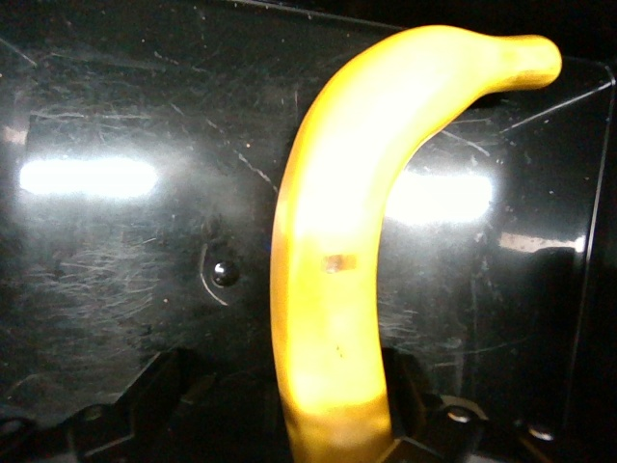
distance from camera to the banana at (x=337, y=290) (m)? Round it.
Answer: Close to 0.11 m.
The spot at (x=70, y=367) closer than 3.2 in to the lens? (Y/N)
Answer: N
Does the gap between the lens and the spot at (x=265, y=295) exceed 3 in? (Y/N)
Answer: Y
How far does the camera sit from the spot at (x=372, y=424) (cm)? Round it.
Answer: Close to 12 cm.
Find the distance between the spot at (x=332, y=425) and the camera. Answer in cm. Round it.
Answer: The spot at (x=332, y=425) sits about 11 cm away.
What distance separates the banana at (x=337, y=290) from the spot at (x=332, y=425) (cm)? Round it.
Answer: They're about 4 cm apart.
